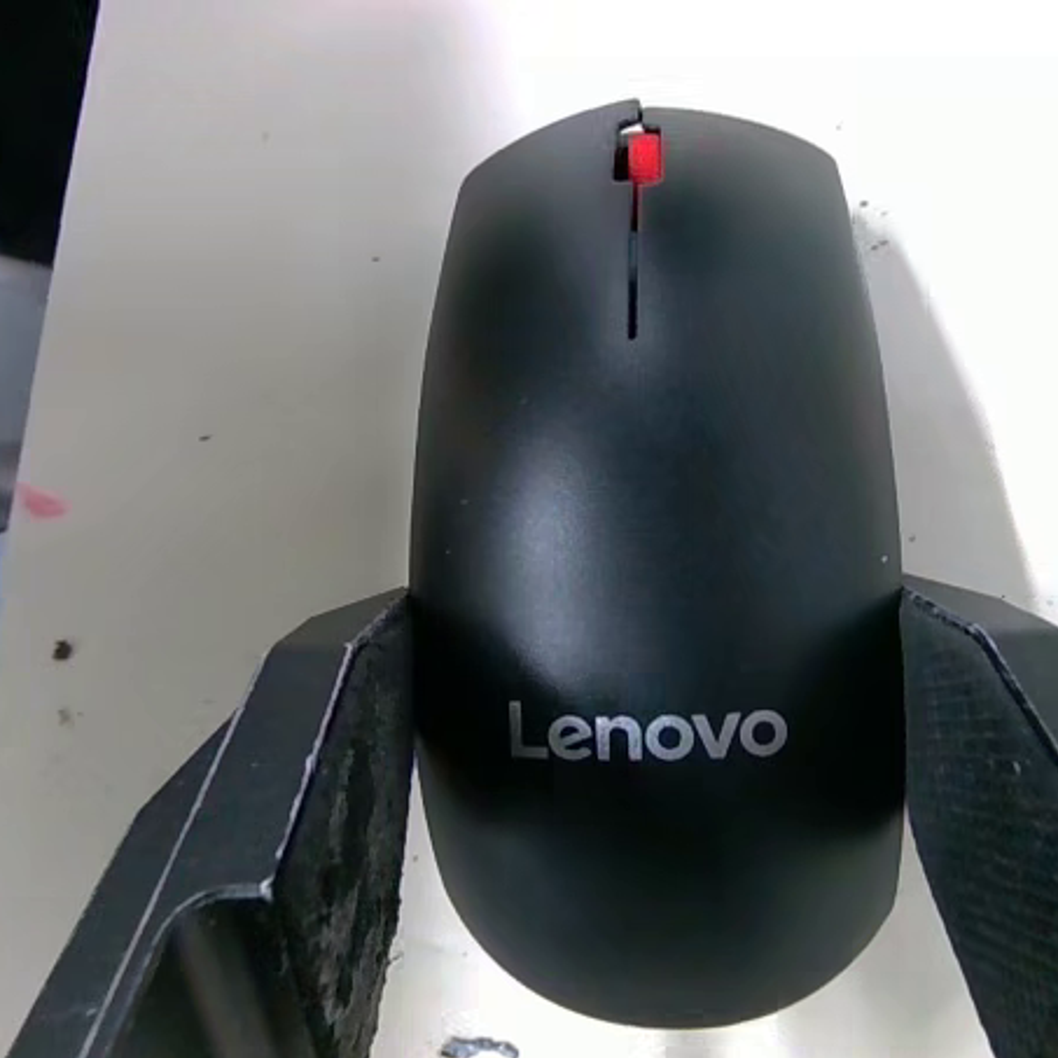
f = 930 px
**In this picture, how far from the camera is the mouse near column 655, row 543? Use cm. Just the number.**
8.6

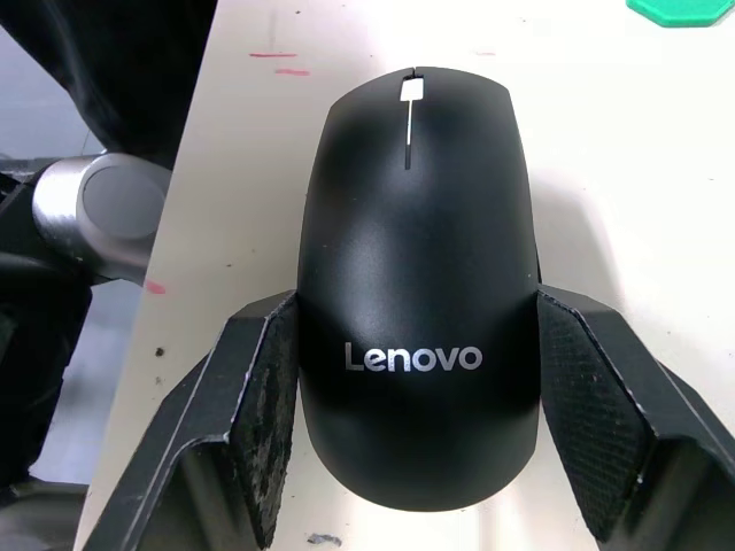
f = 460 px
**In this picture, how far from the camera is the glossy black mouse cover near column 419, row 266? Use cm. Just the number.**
8.7

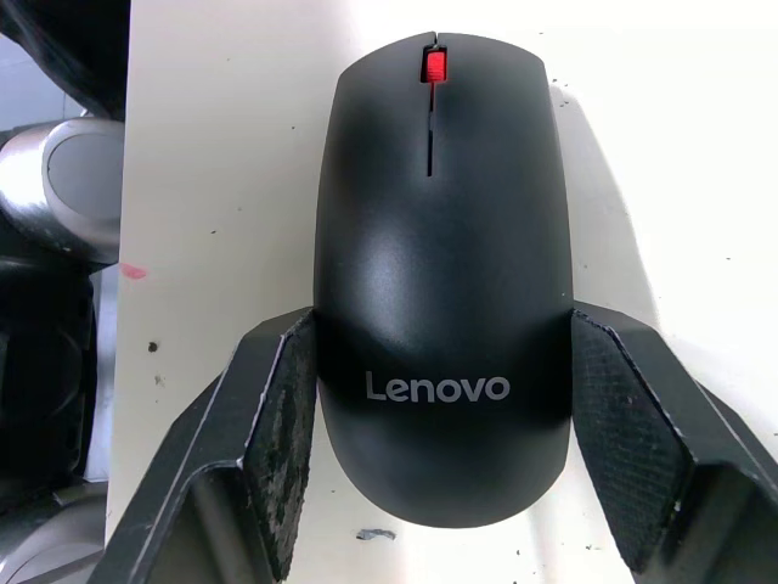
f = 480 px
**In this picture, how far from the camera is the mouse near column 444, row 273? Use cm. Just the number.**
8.6

